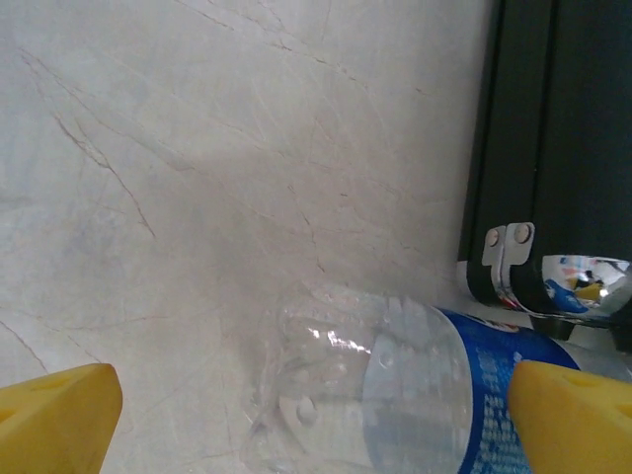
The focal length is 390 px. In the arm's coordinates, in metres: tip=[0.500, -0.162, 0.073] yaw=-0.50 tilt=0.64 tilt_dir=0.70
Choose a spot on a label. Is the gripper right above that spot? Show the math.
Label: pixel (497, 346)
Spot straight below the gripper: (278, 354)
Gap right in the image ≈ 0.049 m
Gap up in the image ≈ 0.007 m
Image right, in the arm's axes = (cos(yaw), sin(yaw)) = (cos(-0.50), sin(-0.50)) = (0.878, -0.479)
Image up, in the arm's axes = (-sin(yaw), cos(yaw)) = (0.479, 0.878)
Move = gap right × image right + gap up × image up = 0.049 × (0.878, -0.479) + 0.007 × (0.479, 0.878) = (0.046, -0.017) m
Target = tip + move = (0.500, -0.162) + (0.046, -0.017) = (0.546, -0.179) m
Length of the move = √(0.046² + (-0.017)²) = 0.049 m
Lined up (within 0.02 m)? 0.049 ≥ 0.02, so no
